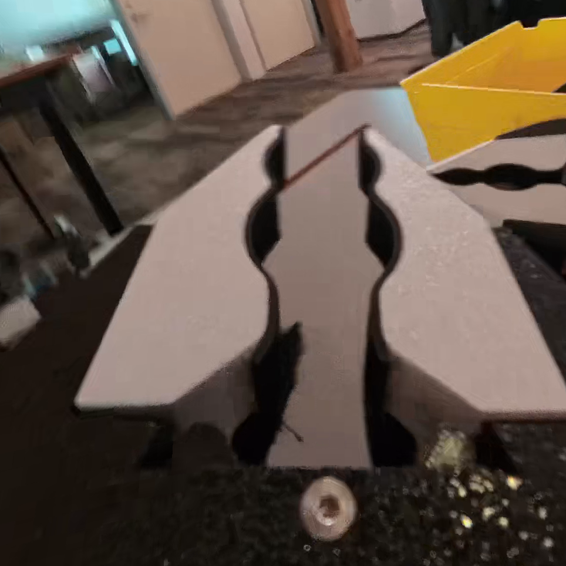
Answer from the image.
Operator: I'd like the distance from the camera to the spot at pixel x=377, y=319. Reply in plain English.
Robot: Approximately 8 centimetres.
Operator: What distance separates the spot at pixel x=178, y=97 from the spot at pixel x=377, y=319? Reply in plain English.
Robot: Just about 454 centimetres.
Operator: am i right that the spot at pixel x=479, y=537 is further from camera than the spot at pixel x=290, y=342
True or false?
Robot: false
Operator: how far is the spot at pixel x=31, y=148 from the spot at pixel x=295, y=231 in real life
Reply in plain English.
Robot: The distance is about 389 centimetres.
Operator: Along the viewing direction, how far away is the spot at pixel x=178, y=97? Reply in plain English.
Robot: It's roughly 416 centimetres from the lens.
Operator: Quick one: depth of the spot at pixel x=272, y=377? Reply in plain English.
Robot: It's 36 centimetres away.
